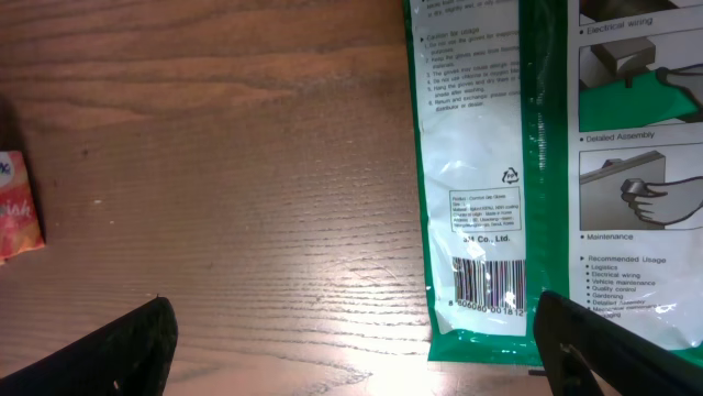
Input: In a Ken Burns effect going from the pinched orange packet at (x=20, y=232) to the barcode, does the view drift left or right? Return JSON.
Output: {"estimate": "right"}
Input: If the photo is flipped horizontally, on which side of the pinched orange packet at (x=20, y=232) would the barcode appear: left or right? Return JSON.
Output: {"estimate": "left"}
